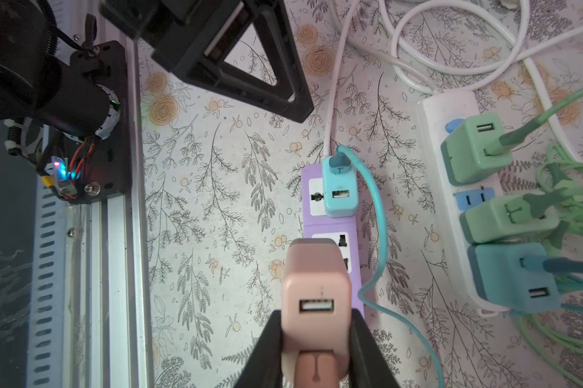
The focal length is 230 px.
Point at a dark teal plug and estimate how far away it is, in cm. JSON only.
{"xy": [513, 274], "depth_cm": 14.8}
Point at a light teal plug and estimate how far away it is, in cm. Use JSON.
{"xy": [337, 191], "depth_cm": 17.0}
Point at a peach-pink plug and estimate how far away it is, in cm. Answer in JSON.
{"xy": [315, 278], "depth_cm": 7.6}
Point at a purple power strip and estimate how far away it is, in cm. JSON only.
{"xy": [329, 225], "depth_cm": 20.8}
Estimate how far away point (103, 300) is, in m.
0.244
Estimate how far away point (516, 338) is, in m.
0.205
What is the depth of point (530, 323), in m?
0.206
